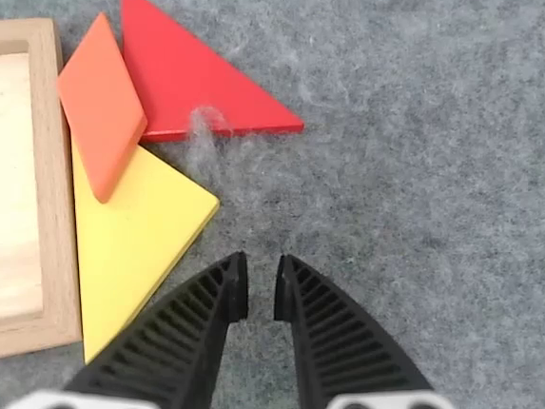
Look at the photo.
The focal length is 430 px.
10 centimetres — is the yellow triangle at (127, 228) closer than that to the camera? No.
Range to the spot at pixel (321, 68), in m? It's roughly 0.186 metres from the lens.
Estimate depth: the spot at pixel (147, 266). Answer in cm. Somewhere near 14.4 centimetres.
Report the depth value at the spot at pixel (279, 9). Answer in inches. It's 7.5 inches away.
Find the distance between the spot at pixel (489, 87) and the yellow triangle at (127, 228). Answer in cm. Roughly 16.8 centimetres in a straight line.
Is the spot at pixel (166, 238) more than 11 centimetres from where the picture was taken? Yes.
